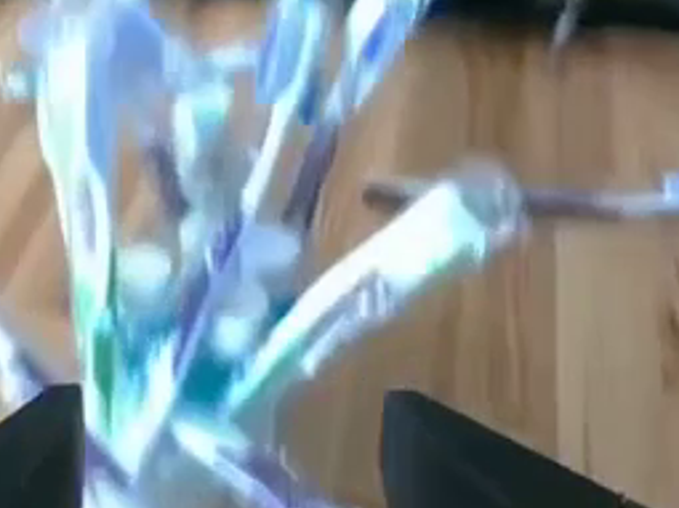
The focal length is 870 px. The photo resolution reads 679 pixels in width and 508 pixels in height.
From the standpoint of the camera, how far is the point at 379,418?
388mm

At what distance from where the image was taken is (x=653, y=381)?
0.42 m

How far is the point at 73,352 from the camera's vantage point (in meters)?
0.40

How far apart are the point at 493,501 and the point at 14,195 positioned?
44.4cm

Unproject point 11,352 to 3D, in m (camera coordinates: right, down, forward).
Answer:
(-0.097, 0.029, 0.244)

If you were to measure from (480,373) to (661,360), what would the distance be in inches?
3.24

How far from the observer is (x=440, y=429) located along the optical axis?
94 millimetres

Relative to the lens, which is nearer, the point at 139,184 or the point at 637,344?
the point at 637,344

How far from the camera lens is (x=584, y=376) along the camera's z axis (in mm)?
416

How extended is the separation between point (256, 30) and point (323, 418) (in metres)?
0.32

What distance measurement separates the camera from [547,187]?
512mm

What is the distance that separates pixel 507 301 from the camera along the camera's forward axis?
1.461 ft

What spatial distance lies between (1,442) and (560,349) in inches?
14.56

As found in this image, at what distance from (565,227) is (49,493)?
437mm

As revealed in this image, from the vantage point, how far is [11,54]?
57.5 cm

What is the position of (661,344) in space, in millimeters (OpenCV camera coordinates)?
(144, 42, 434)

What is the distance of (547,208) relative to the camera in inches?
19.71

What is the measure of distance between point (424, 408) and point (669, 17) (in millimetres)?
595

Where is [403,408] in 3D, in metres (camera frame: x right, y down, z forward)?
(0.007, 0.018, 0.103)
